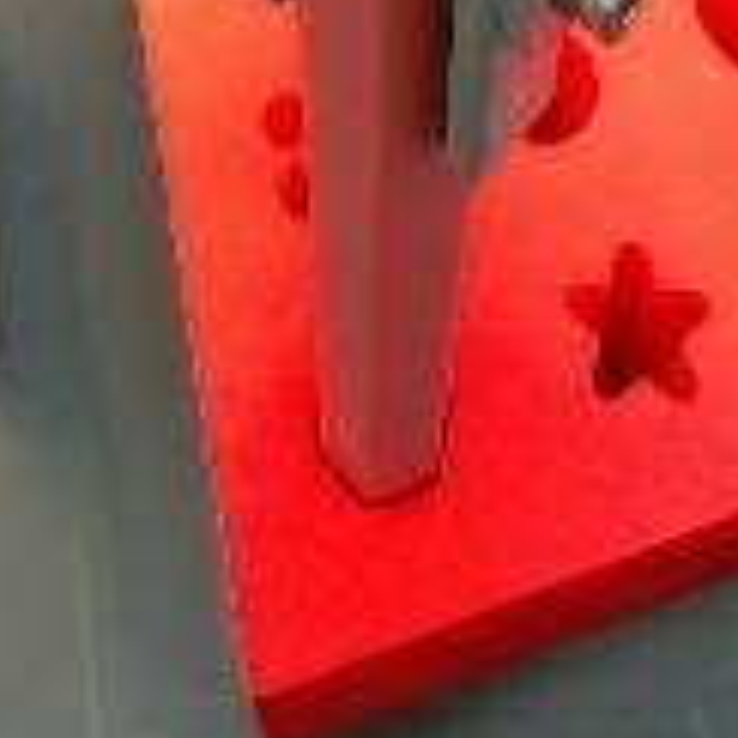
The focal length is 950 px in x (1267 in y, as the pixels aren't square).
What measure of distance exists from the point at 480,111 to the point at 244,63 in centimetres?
16.6

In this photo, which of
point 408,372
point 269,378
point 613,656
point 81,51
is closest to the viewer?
point 408,372

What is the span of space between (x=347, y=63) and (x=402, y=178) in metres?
0.020

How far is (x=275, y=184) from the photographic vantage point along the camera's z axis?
26.4 centimetres

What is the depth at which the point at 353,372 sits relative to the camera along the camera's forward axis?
0.639 feet

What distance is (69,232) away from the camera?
1.038 feet

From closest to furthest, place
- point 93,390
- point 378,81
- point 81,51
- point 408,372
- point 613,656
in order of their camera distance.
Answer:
point 378,81 < point 408,372 < point 613,656 < point 93,390 < point 81,51

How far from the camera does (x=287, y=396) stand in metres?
0.242

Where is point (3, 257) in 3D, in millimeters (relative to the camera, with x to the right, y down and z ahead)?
(-123, -28, 313)

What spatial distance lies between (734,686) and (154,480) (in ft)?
0.556

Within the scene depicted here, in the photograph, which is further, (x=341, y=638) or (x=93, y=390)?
(x=93, y=390)

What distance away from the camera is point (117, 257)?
31.3 cm

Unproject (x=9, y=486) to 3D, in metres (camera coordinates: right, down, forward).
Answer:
(-0.108, 0.026, 0.285)

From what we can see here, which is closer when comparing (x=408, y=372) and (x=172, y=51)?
(x=408, y=372)

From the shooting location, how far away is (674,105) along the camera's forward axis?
27.4cm

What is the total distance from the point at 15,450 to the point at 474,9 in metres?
0.216

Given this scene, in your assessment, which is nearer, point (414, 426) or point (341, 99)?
point (341, 99)

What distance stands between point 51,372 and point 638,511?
0.180 m

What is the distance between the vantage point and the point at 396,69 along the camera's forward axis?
0.131 m

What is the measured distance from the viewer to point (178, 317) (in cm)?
30.6

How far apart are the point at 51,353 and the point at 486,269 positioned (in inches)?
5.59

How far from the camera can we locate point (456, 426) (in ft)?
0.785

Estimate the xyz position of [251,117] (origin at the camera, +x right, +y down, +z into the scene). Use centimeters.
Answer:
(-3.5, -5.5, 27.2)
